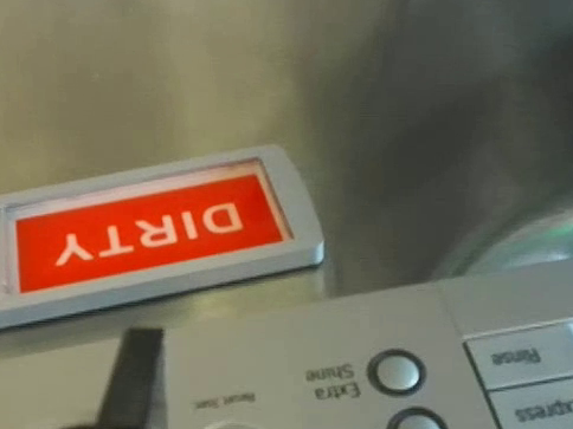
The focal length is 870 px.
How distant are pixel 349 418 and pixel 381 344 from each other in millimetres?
23

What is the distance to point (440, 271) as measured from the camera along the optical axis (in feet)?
0.781

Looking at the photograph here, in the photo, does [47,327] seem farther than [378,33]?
No

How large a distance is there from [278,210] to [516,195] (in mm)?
71

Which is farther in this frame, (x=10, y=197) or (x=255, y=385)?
(x=10, y=197)

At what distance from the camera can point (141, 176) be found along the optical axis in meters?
0.264

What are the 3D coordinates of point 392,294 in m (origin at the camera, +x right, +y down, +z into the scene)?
(0.026, 0.020, 0.218)

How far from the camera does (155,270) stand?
23.2cm

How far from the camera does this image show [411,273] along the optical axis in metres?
0.238

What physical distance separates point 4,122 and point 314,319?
0.152 m

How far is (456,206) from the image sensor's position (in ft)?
0.850

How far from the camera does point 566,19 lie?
1.129 ft

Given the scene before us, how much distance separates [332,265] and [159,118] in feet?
0.309

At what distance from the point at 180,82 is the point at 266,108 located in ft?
0.121

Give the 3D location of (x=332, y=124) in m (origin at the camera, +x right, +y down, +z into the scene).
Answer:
(0.015, -0.030, 0.293)

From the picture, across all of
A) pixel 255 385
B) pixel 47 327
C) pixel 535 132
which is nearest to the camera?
pixel 255 385

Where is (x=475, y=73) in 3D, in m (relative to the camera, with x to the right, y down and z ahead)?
(0.066, -0.049, 0.314)

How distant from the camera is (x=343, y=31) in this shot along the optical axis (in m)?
0.342

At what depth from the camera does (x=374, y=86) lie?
0.311 metres

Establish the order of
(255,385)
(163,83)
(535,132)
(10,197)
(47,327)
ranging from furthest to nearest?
(163,83), (535,132), (10,197), (47,327), (255,385)

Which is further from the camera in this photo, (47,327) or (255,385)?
(47,327)

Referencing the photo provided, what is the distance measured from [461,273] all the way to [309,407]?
0.066 meters

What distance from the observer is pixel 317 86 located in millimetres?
312
